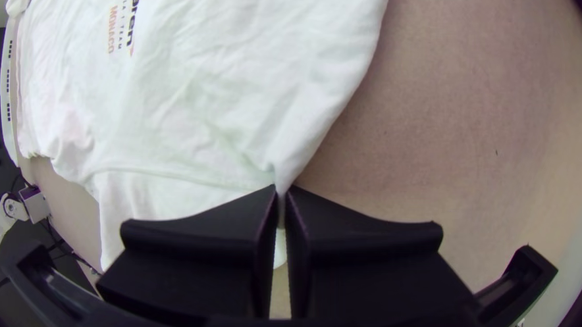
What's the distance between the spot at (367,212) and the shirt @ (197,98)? 11 centimetres
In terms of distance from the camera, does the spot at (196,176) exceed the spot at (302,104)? yes
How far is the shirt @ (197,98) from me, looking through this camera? 10 centimetres
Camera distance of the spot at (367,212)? 12 centimetres
